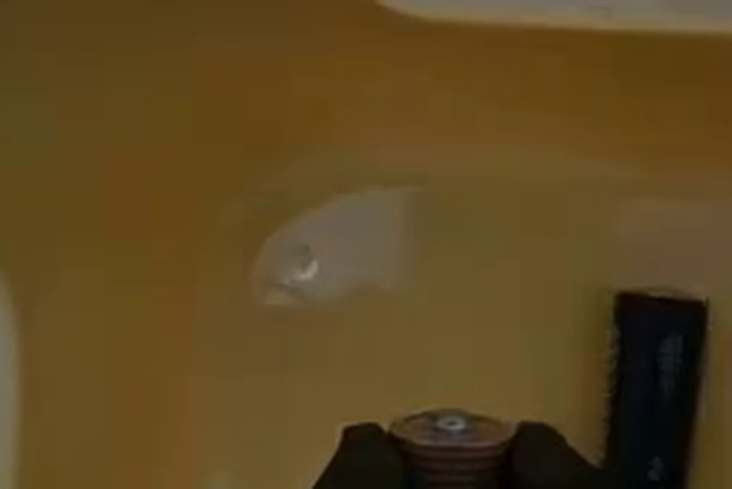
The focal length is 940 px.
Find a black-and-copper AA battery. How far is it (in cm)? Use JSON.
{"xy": [455, 441], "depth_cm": 9.6}
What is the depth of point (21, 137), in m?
0.113
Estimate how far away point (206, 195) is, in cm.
15.3
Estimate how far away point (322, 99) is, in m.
0.145
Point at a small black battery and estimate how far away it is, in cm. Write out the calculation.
Location: (661, 322)
Edge pixels: (609, 398), (695, 406)
Span in the image = sqrt((695 - 609)**2 + (406 - 398)**2) = 86 px
Actual span ~ 1.3 cm
Distance = focal length * actual span / span in the image = 940 * 1.3 / 86 = 14.2 cm
